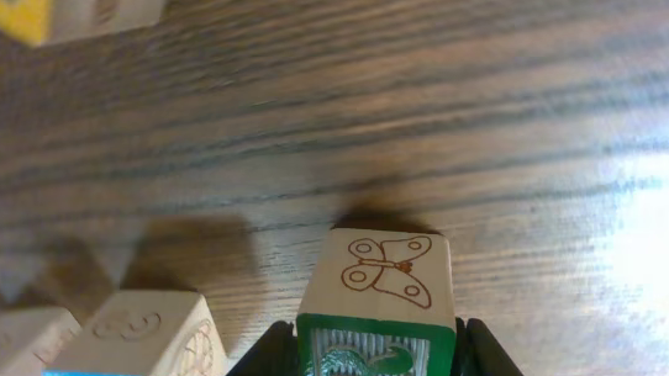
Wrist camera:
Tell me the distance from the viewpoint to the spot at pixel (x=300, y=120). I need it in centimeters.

Roughly 9.1 cm

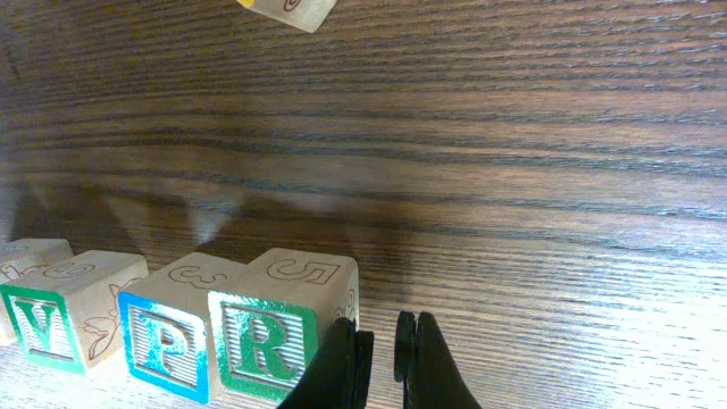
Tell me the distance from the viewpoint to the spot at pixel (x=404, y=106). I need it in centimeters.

Roughly 9.7 cm

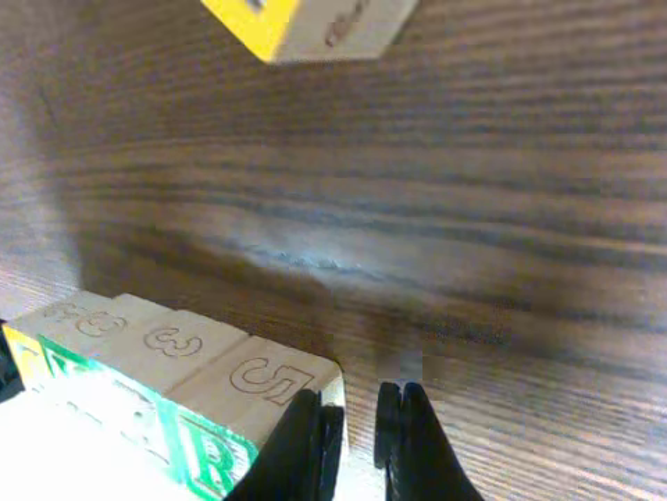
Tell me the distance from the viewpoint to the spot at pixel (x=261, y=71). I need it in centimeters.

Roughly 9.6 cm

